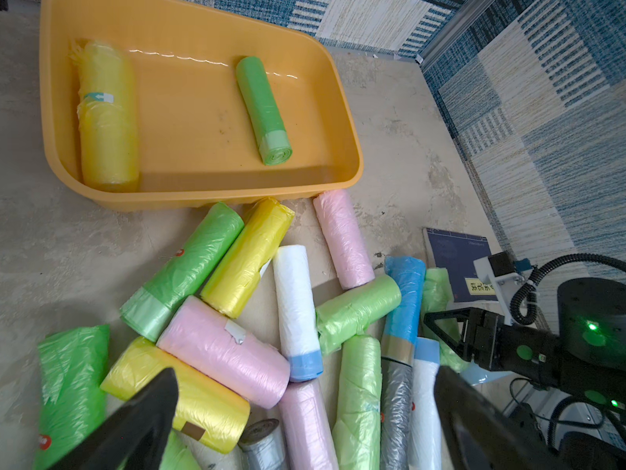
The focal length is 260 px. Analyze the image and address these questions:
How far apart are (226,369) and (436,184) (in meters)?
0.513

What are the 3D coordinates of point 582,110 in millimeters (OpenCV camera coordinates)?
(501, -217, 493)

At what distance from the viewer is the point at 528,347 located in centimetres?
32.2

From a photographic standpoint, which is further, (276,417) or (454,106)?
(454,106)

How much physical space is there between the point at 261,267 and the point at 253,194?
77 millimetres

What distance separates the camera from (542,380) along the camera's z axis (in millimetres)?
315

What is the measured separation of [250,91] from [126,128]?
16.6 centimetres

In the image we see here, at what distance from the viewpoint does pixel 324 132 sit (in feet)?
1.414

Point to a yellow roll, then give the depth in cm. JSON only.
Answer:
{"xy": [106, 118], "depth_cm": 25.8}

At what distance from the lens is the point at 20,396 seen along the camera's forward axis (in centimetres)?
21.7

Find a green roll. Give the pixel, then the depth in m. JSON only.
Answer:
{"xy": [264, 111], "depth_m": 0.355}

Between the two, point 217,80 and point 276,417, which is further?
point 217,80

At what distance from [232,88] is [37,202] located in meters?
0.265

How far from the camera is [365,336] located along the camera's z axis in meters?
0.339

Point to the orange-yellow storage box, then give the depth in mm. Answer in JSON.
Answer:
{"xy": [196, 199], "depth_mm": 260}

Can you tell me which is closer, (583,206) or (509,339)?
(509,339)

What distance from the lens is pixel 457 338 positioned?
1.282 feet

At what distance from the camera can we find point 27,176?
0.257m

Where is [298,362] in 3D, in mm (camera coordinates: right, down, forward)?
(-17, 133, 295)

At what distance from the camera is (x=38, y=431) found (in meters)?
0.217
